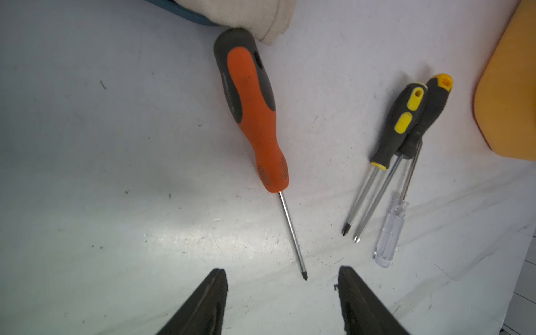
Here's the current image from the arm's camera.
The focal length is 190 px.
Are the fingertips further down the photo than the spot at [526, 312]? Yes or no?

No.

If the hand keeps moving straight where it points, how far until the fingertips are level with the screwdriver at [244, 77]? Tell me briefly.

Along the tool axis, the screwdriver at [244, 77] sits beyond the tool tip by 5.5 centimeters.

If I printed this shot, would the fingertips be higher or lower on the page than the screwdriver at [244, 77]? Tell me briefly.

The fingertips are lower in the shot.

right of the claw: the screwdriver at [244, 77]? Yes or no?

no

